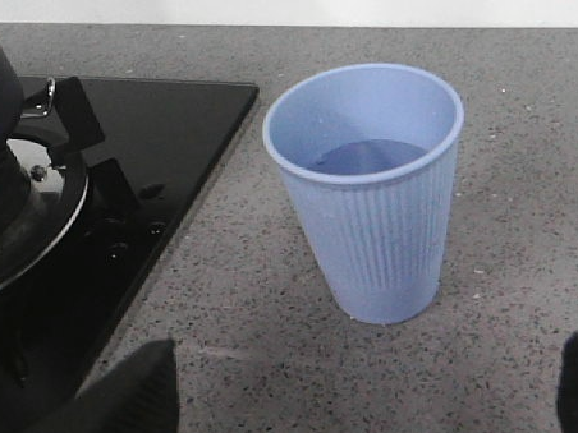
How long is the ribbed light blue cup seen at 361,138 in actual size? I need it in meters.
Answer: around 0.114 m
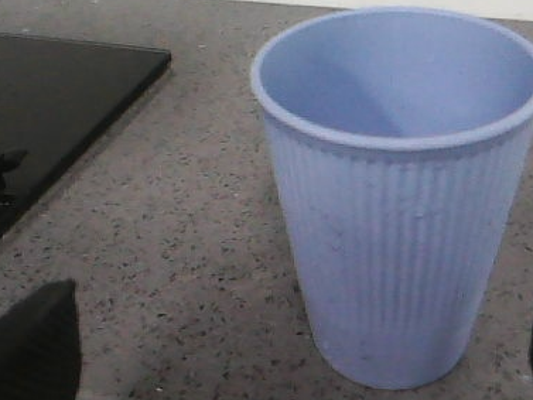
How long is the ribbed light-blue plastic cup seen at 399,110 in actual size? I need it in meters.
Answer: around 0.119 m
